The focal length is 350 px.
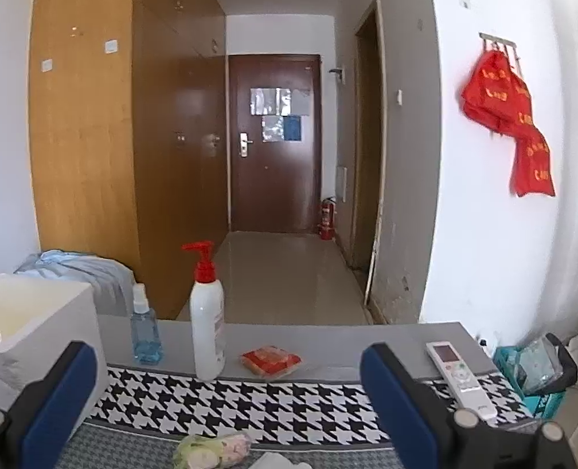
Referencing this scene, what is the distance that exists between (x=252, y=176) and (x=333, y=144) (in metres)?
0.969

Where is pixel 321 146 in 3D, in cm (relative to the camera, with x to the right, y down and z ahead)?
(37.9, -95.6, 377.6)

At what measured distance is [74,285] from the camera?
0.366m

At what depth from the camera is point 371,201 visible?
2.794 m

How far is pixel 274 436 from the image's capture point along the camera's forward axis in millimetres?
362

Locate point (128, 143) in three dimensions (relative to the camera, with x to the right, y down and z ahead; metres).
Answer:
(-0.662, -0.393, 1.332)

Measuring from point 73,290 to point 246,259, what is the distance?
2774mm

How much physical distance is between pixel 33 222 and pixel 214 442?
5.252 ft

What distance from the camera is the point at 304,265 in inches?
118.55

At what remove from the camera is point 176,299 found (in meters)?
2.009

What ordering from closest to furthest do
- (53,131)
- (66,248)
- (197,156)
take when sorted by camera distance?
(53,131) → (66,248) → (197,156)

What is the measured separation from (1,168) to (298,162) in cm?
304.5

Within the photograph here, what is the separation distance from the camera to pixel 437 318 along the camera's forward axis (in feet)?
4.705

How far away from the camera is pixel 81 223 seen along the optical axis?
4.655 feet

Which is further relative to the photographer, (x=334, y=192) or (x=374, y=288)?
(x=334, y=192)

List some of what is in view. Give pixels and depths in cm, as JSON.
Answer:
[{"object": "worktop", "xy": [342, 337], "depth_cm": 58.5}, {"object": "white pump bottle", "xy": [207, 322], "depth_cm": 42.9}, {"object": "blue spray bottle", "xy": [145, 334], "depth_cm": 46.7}, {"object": "remote control", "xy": [460, 379], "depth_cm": 43.2}, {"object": "houndstooth cloth", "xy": [285, 402], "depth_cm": 42.1}, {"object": "orange packet", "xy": [270, 361], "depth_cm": 47.7}]

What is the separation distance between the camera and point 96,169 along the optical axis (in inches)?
53.28

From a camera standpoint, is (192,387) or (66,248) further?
(66,248)
